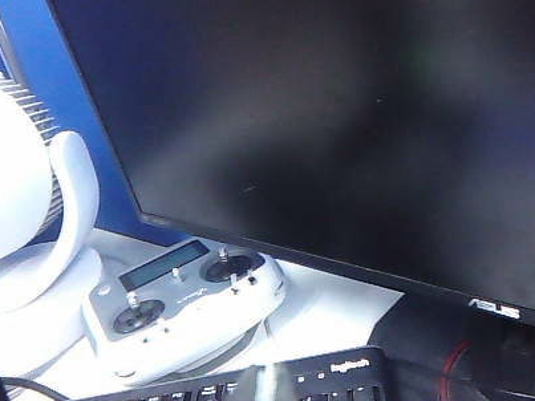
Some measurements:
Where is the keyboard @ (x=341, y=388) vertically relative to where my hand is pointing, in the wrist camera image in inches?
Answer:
That's 12.4 inches down, gripper frame.
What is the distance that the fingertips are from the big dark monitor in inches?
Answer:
8.4 inches from the fingertips.
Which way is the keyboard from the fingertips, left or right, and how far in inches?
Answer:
0.8 inches to the right, more or less.
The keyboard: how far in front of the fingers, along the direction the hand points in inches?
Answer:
8.8 inches forward.
